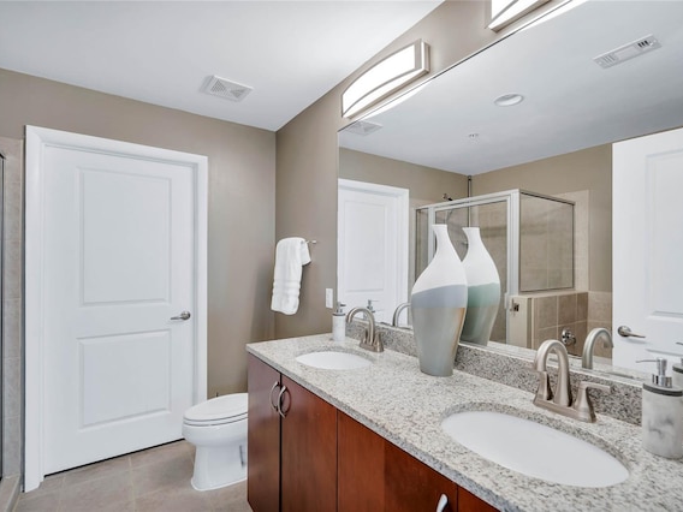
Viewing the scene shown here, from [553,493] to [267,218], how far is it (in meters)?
2.52

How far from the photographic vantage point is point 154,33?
1.70 meters

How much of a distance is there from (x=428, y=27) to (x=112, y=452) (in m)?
2.95

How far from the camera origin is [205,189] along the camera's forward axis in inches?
102

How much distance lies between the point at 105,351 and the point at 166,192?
3.53 ft

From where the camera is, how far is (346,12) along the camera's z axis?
5.01 ft

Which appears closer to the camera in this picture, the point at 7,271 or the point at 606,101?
the point at 606,101

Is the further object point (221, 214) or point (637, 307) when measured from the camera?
point (221, 214)

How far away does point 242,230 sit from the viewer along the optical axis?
2.75m

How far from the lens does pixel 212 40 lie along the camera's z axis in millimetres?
1744

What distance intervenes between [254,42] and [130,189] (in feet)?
4.21

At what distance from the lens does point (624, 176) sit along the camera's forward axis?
0.99 meters

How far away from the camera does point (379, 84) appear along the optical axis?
1709 millimetres

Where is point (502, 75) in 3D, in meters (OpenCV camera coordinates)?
(0.58, -0.65, 1.29)

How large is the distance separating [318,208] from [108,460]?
203 centimetres

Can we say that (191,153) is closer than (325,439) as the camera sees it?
No

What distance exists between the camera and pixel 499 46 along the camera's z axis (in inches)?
50.0

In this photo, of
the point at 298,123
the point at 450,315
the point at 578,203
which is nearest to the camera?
the point at 578,203

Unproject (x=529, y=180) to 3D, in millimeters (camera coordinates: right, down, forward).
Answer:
(640, -255, 1221)

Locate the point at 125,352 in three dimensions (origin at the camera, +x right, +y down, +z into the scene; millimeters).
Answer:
(-1373, 618, 2393)

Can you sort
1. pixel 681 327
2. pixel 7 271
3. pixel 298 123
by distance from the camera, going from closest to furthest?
1. pixel 681 327
2. pixel 7 271
3. pixel 298 123

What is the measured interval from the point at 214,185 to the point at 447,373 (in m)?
2.06

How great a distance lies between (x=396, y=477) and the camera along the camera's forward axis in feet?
2.88
